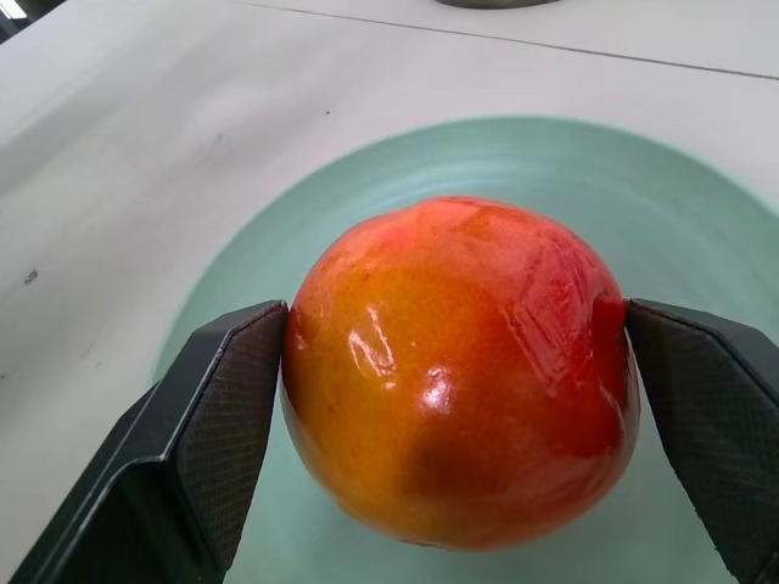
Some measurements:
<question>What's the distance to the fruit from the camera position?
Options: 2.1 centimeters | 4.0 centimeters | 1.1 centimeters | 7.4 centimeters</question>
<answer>7.4 centimeters</answer>
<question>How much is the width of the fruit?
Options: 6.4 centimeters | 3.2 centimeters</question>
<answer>6.4 centimeters</answer>
